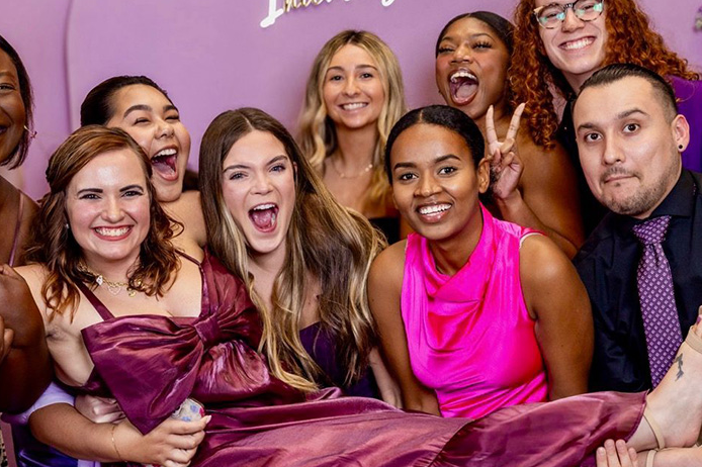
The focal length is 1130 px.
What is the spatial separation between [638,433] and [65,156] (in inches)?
61.4

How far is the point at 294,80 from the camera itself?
397cm

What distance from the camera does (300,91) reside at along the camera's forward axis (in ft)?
13.0

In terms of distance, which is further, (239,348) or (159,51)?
(159,51)

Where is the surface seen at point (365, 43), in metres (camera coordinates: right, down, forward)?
(0.05, -0.63, 3.76)

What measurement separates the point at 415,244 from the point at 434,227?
177 millimetres

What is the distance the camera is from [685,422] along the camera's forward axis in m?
2.59

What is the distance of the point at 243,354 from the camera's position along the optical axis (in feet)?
9.43

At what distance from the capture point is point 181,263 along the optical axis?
2.99 metres

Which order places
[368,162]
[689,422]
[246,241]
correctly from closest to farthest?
[689,422] → [246,241] → [368,162]

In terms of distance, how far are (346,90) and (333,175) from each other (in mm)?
326

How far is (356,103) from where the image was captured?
3.69 metres

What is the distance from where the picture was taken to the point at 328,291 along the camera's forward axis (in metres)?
3.11

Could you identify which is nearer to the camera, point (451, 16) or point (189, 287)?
point (189, 287)

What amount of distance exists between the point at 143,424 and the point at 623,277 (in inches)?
48.6

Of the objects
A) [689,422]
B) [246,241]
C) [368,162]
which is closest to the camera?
[689,422]

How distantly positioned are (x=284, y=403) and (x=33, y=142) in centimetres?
164

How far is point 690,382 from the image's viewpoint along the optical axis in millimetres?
2592

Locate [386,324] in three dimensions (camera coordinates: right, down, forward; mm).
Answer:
(95, 244, 3016)

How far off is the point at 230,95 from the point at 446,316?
4.70 ft

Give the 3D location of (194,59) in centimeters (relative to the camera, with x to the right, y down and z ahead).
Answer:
(-55, -61, 396)

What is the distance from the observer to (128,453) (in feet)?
8.98

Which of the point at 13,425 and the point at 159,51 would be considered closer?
the point at 13,425
